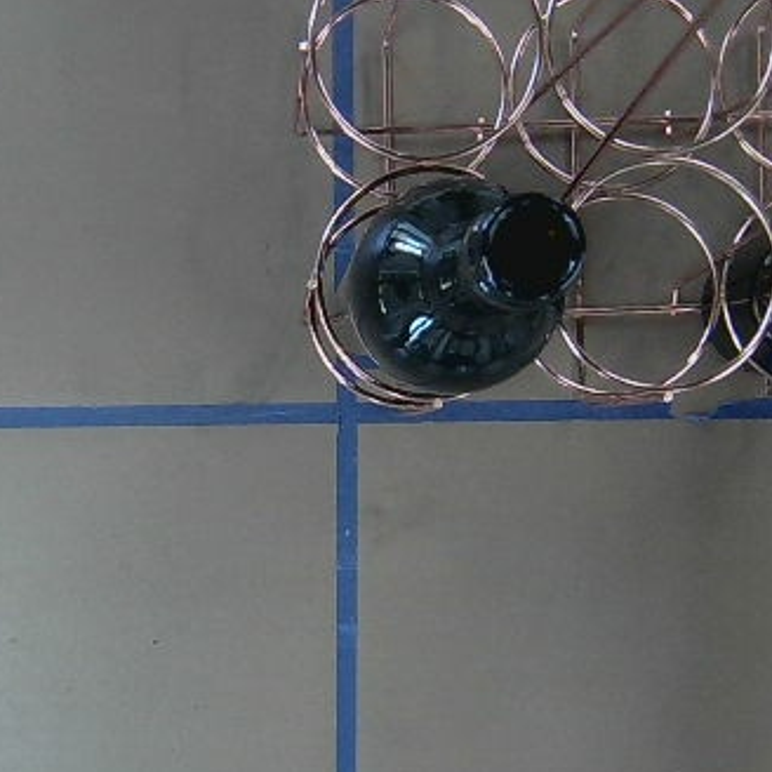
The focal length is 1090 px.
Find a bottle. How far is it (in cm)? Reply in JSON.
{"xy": [464, 269], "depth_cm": 28.3}
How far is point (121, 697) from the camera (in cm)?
52.8
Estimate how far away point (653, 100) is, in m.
0.509
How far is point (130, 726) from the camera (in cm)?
52.9
